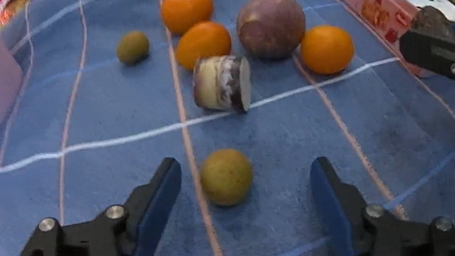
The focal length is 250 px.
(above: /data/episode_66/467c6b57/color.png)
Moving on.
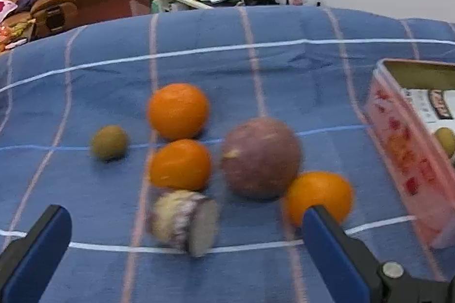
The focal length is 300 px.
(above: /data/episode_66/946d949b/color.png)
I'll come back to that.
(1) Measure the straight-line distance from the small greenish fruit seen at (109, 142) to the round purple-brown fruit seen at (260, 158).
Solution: They're about 11.4 cm apart.
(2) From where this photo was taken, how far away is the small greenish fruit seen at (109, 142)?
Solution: Approximately 21.6 cm.
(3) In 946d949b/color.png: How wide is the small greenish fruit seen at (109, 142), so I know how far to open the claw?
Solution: Roughly 3.1 cm.
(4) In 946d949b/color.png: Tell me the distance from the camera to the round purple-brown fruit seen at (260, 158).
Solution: Roughly 15.5 cm.
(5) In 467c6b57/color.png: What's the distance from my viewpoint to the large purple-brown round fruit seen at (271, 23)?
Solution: That's 15.5 cm.
